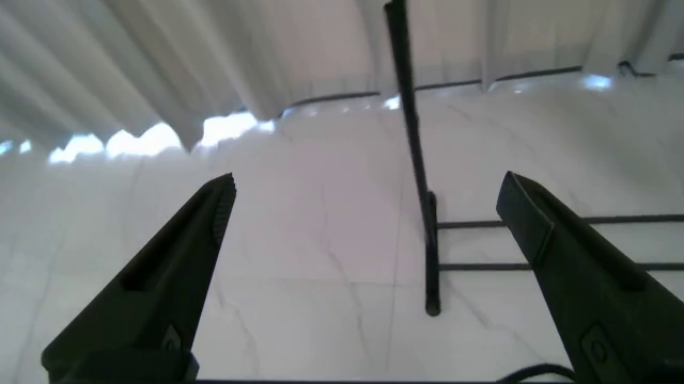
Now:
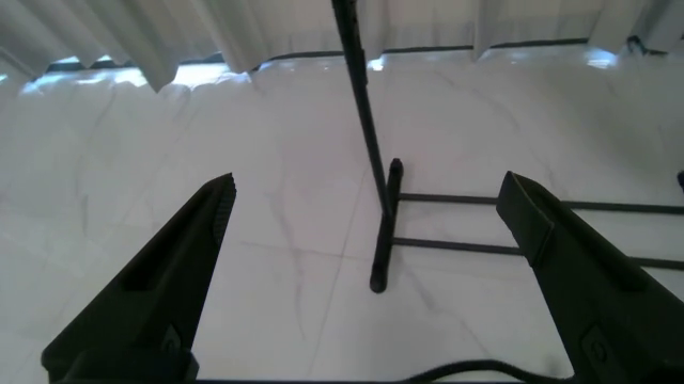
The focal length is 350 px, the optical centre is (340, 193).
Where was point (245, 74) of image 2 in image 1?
[271, 121]
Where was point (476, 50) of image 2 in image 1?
[484, 83]
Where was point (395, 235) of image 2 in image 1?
[440, 261]
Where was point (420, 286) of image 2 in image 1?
[472, 306]
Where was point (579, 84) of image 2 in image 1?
[582, 108]
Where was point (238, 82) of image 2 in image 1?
[263, 131]
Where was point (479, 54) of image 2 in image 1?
[487, 87]
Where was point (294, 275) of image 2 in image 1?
[353, 307]
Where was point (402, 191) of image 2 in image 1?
[439, 221]
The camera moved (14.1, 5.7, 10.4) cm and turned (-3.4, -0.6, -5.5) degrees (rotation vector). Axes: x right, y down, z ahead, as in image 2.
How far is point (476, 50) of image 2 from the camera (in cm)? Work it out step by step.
Match in image 1: (484, 83)
Lens distortion: small
With the camera's turn undone = (484, 83) rotated by (3.4, 0.6, 5.5) degrees = (502, 74)
Parallax in x = 502 − 476 = 26 px
Pixels from centre = 502 − 340 = 162 px
Depth = (focal length × move right − pixels from centre × move ahead) / parallax = (350 × 14.1 − 162 × 10.4) / 26 = (4935 − 1684.8) / 26 = 3250.2 / 26 = 125.0 cm
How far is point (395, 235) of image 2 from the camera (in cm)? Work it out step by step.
Match in image 1: (440, 261)
Lens distortion: small
With the camera's turn undone = (440, 261) rotated by (3.4, 0.6, 5.5) degrees = (437, 249)
Parallax in x = 437 − 395 = 42 px
Pixels from centre = 437 − 340 = 97 px
Depth = (focal length × move right − pixels from centre × move ahead) / parallax = (350 × 14.1 − 97 × 10.4) / 42 = (4935 − 1008.8) / 42 = 3926.2 / 42 = 93.5 cm
